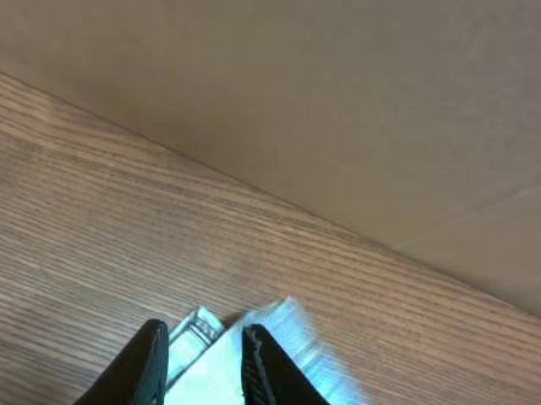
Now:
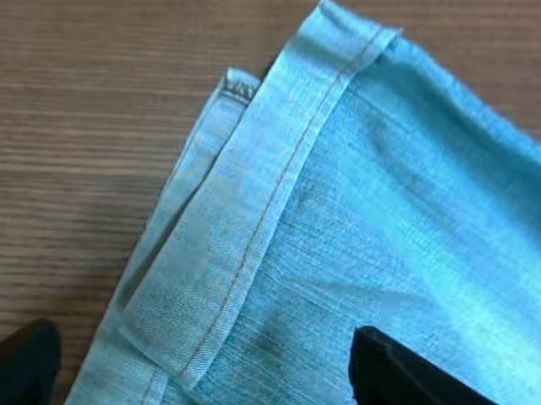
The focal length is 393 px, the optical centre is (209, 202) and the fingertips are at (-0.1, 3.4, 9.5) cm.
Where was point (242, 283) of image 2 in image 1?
out of view
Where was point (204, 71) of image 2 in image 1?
[181, 298]
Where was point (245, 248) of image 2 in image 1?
out of view
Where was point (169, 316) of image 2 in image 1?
out of view
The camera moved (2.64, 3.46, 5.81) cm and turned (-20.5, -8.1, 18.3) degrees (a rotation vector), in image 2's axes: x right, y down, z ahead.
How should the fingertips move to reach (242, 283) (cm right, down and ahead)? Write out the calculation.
Same point in image 1: out of view, so can't triangulate
Depth: about 16.7 cm
Right of the camera = (x - centre x) * depth / focal length = (242 - 209) * 16.7 / 393 = 1.4 cm
Down from the camera = (y - centre y) * depth / focal length = (283 - 202) * 16.7 / 393 = 3.4 cm
From the fingertips = (right, down, depth) - fingertips = (1.4, 3.4, 16.7) - (-0.1, 3.4, 9.5) = (1.5, 0.0, 7.2) cm
Between the fingers? no
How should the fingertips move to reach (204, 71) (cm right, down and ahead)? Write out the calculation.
Same point in image 1: (181, 298)
Lens distortion: small
Without the rotation = (181, 298) rotated by (20.5, 8.1, -18.3) degrees = (245, 153)
Parallax in y = 153 - 71 = 82 px
Pixels from centre = 153 - 202 = -49 px
Depth = (focal length * move down - pixels from centre * move ahead) / parallax = (393 * 3.46 - (-49) * 5.81) / 82 = (1359.78 - (-284.69)) / 82 = 1644.47 / 82 = 20.1 cm
Right of the camera = (x - centre x) * depth / focal length = (204 - 209) * 20.1 / 393 = -0.3 cm
Down from the camera = (y - centre y) * depth / focal length = (71 - 202) * 20.1 / 393 = -6.7 cm
From the fingertips = (right, down, depth) - fingertips = (-0.3, -6.7, 20.1) - (-0.1, 3.4, 9.5) = (-0.2, -10.1, 10.6) cm
Between the fingers? no
